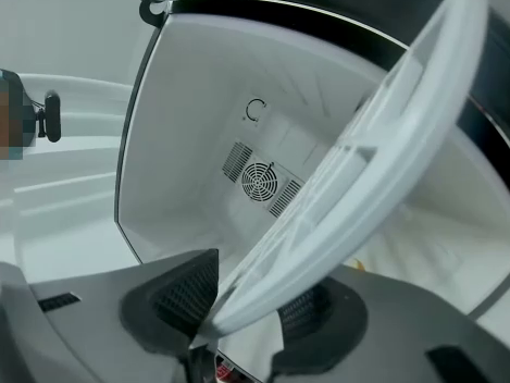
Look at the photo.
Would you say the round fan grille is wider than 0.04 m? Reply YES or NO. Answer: YES
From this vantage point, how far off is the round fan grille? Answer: 0.341 m or so.
